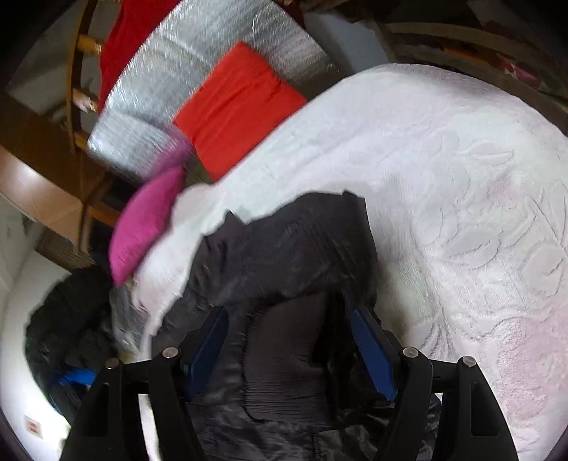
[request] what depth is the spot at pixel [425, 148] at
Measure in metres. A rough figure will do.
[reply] approximately 0.19 metres
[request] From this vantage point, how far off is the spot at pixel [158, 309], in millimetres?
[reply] approximately 593 millimetres
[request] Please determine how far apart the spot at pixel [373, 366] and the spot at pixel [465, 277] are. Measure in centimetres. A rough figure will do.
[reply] approximately 12 centimetres
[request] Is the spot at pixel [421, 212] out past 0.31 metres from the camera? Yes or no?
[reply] no
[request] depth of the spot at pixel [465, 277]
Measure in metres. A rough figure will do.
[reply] approximately 0.13 metres
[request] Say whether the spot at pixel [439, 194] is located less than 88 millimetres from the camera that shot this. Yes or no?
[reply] no
